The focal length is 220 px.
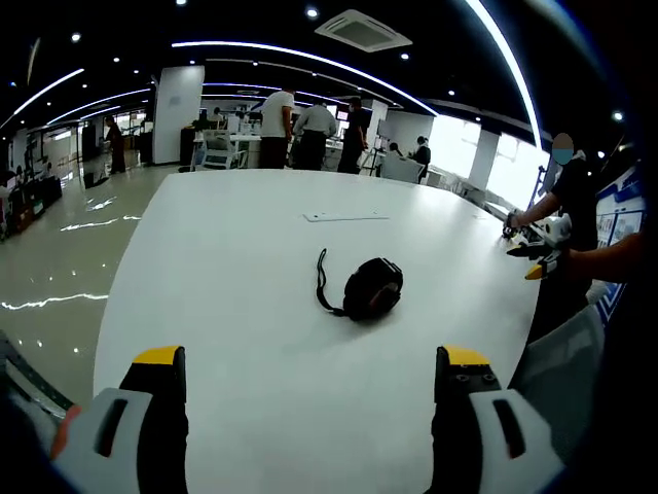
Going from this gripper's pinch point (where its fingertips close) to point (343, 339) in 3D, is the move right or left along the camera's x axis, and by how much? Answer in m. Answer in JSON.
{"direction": "right", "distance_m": 0.030}

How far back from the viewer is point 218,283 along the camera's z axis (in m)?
0.311

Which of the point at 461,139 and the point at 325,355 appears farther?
the point at 461,139

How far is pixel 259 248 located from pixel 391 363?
309 mm

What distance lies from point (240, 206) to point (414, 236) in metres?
0.525

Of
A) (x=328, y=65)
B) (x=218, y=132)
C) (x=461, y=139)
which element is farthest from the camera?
(x=461, y=139)

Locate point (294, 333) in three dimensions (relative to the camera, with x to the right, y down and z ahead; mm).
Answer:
(-31, 106, 264)

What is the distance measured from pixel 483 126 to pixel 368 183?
585.3 cm

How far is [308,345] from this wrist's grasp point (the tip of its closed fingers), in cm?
15.0

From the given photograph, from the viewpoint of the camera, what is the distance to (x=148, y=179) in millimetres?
2955

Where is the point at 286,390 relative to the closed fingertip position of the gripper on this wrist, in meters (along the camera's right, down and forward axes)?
(-0.038, 0.090, 0.081)

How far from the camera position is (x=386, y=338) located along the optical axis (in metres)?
0.279

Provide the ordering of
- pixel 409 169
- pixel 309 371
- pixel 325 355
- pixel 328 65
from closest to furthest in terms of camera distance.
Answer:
pixel 309 371 → pixel 325 355 → pixel 409 169 → pixel 328 65

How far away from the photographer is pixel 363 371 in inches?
9.08

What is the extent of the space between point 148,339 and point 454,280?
59.5 centimetres

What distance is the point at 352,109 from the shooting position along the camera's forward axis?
284.5 centimetres

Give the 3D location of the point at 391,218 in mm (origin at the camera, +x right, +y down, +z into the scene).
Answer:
(247, -113, 708)

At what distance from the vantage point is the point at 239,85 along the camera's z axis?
4740mm

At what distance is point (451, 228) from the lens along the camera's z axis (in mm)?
783

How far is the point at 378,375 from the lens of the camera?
8.93 inches

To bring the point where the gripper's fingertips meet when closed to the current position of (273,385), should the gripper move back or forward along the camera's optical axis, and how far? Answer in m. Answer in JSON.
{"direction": "forward", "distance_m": 0.083}

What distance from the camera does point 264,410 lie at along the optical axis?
17.1 cm

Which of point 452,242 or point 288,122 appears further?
point 288,122

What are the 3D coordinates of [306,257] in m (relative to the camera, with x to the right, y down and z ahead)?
(-0.023, 0.012, 0.415)

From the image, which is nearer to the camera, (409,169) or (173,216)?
(173,216)

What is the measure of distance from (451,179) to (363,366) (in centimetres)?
638.8

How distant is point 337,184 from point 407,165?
1108mm
